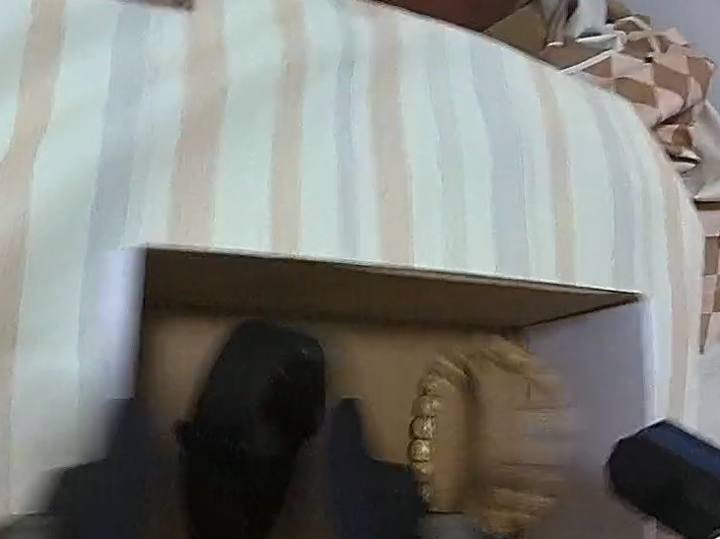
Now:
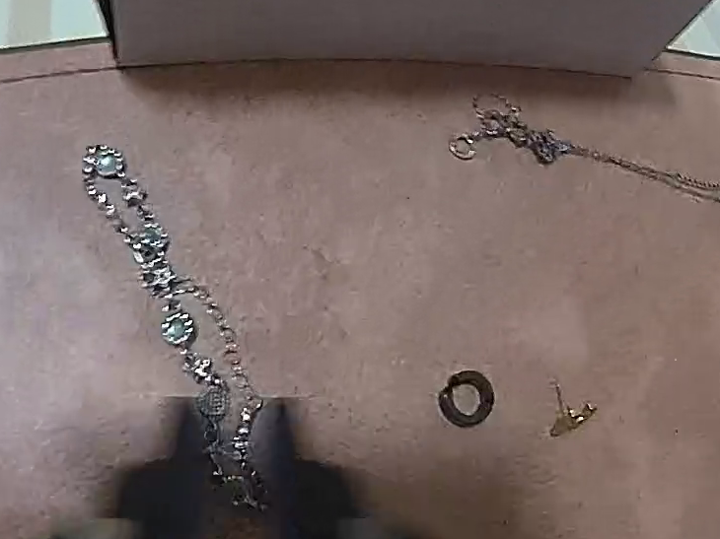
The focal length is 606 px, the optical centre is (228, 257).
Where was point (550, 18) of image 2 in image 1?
out of view
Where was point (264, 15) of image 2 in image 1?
out of view
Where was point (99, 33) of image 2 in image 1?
out of view
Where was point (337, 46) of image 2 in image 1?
out of view
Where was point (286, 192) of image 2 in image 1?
out of view
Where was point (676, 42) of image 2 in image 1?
hidden
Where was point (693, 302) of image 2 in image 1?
out of view
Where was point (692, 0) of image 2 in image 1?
out of view
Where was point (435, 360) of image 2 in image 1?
out of view
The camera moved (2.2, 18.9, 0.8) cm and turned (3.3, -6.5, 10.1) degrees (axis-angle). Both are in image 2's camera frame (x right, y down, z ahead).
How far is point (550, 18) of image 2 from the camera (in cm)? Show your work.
In image 1: out of view, so can't triangulate
Estimated depth: about 14.5 cm
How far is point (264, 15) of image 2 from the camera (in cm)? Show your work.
In image 1: out of view, so can't triangulate
Estimated depth: about 14.1 cm
